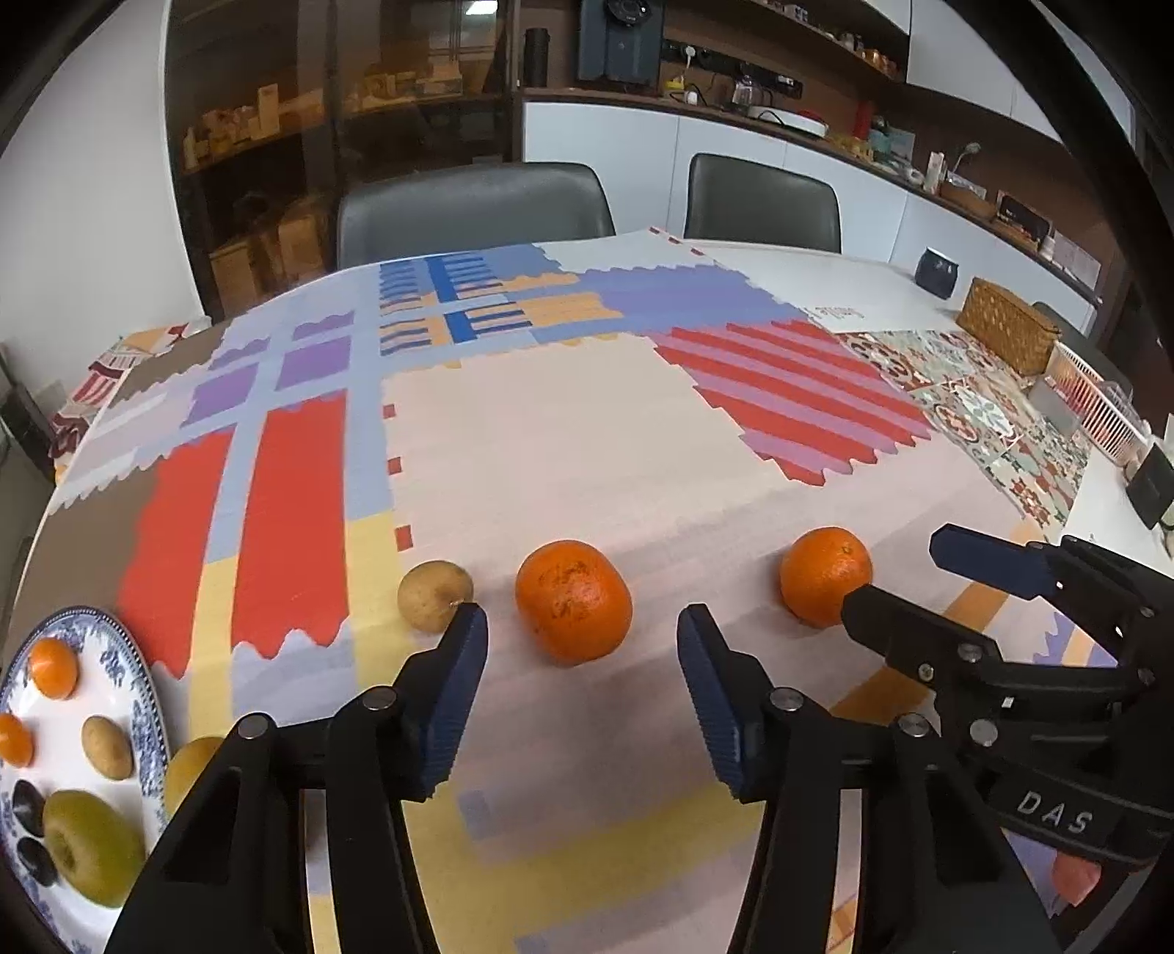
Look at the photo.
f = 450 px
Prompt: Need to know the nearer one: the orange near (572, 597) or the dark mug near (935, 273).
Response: orange

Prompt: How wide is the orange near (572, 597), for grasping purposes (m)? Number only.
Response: 0.032

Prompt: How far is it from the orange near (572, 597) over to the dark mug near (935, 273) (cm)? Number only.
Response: 93.8

